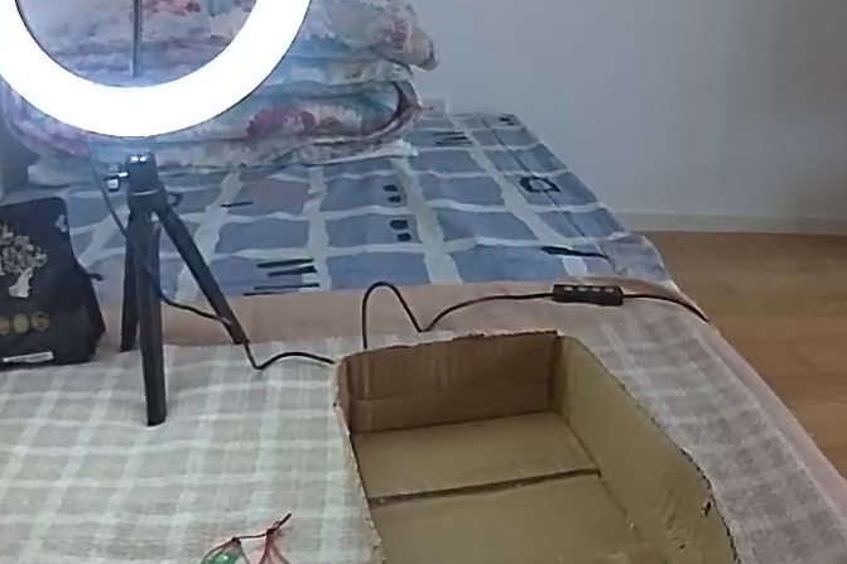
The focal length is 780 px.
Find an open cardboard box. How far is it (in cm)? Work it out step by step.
Pixel: (539, 514)
Edge pixels: (376, 543), (699, 469)
Size in the image = √((699 - 376)² + (543 - 469)²) = 331 px
Real size ≈ 18.6 cm
Distance from the camera = focal length · real size / size in the image = 780 · 18.6 / 331 = 43.8 cm
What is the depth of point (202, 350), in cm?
66.0
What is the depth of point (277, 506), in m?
0.474
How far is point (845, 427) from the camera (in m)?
1.094
